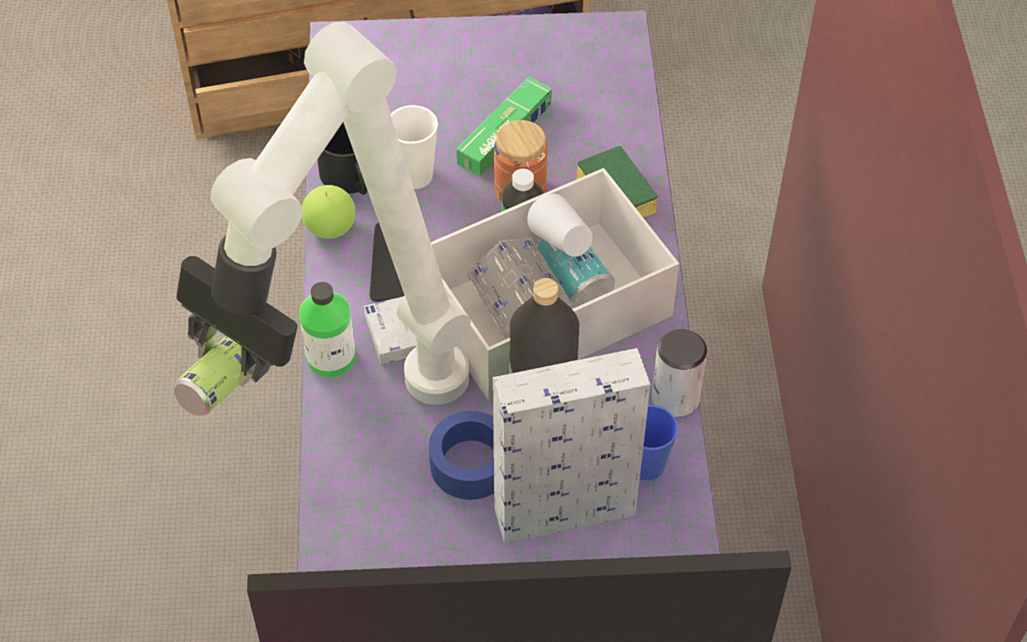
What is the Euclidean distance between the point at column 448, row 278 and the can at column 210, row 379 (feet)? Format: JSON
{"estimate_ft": 1.9}
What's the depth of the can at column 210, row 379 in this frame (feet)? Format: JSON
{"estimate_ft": 6.7}
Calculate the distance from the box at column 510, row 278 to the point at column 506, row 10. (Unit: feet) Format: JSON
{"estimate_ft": 4.5}
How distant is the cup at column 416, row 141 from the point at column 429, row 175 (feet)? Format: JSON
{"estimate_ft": 0.3}
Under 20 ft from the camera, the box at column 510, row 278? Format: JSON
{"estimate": true}
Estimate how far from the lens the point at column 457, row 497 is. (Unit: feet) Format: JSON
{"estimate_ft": 7.7}
